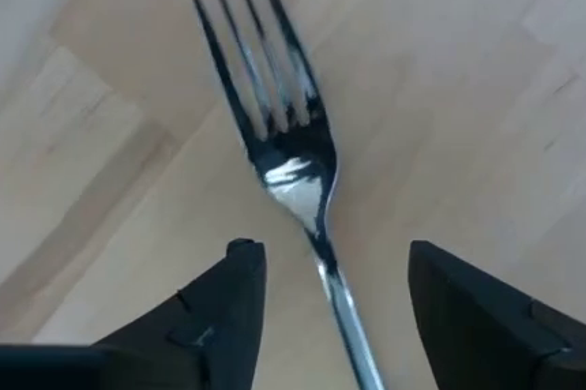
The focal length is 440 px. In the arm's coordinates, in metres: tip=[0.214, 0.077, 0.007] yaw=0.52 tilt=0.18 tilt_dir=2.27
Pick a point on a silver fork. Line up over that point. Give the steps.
Silver fork: at (292, 157)
Going straight down, the gripper lands at: (325, 244)
Gap right in the picture ~ -0.009 m
Gap up in the picture ~ 0.025 m
Picture right, in the arm's axes = (cos(yaw), sin(yaw)) = (cos(0.52), sin(0.52)) = (0.868, 0.497)
Picture up, in the arm's axes = (-sin(yaw), cos(yaw)) = (-0.497, 0.868)
Move = gap right * picture right + gap up * picture up = -0.009 * (0.868, 0.497) + 0.025 * (-0.497, 0.868) = (-0.020, 0.017) m
Goal = tip + move = (0.214, 0.077) + (-0.020, 0.017) = (0.194, 0.094) m
Length of the move = sqrt((-0.020)**2 + 0.017**2) = 0.026 m
Lined up to begin with (within 0.02 m)? 0.026 >= 0.02, so no
